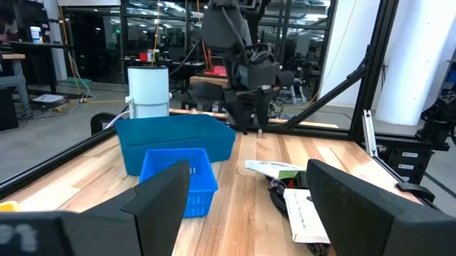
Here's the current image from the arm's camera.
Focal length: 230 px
> Give the horizontal offset in the image from the fingertips to the blue basket @ (160, 158). [cm]
14.6 cm to the left to line up with the blue basket @ (160, 158).
> Determine the axial distance between the fingertips and the blue basket @ (160, 158). [cm]
About 30.8 cm, forward only.
